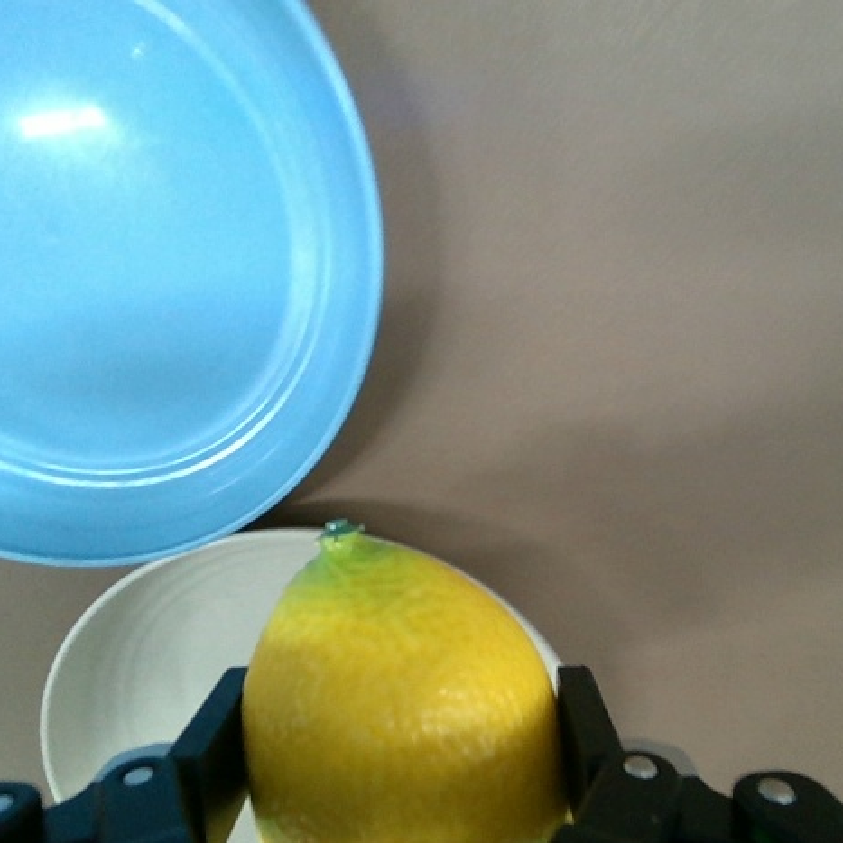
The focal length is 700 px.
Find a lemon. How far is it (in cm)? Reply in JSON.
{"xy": [401, 739], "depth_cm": 11.5}
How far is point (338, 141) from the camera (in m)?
0.189
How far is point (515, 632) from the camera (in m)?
0.139
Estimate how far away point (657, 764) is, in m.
0.111
